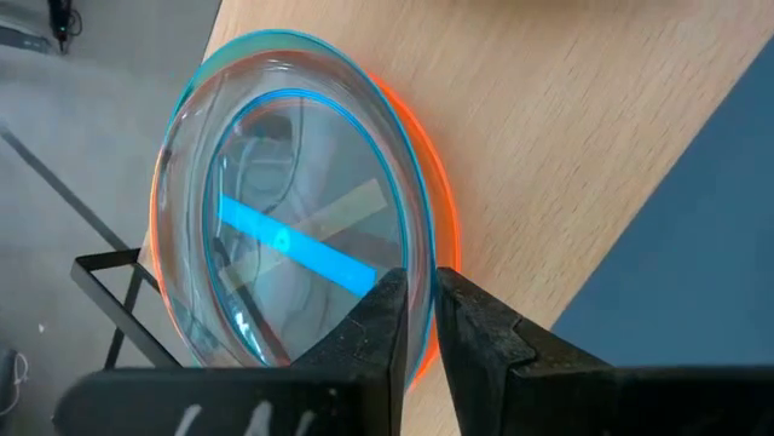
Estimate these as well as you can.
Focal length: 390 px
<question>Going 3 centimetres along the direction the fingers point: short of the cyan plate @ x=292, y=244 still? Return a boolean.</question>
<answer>true</answer>
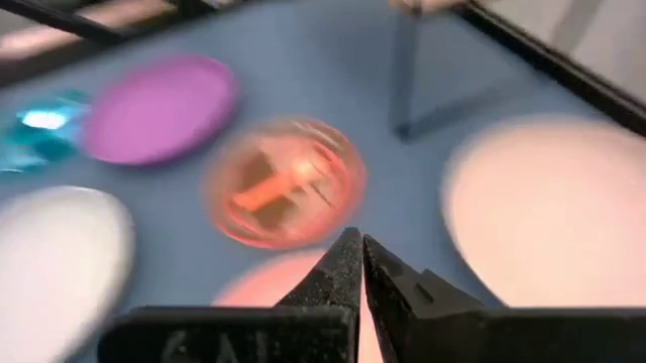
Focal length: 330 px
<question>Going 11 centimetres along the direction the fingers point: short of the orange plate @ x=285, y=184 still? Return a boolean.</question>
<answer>true</answer>
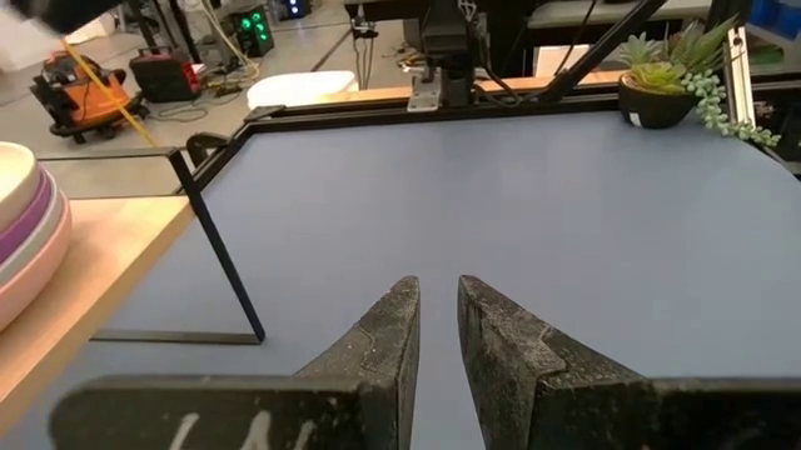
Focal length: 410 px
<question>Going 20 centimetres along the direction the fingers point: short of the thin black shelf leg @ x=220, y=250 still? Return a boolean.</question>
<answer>false</answer>
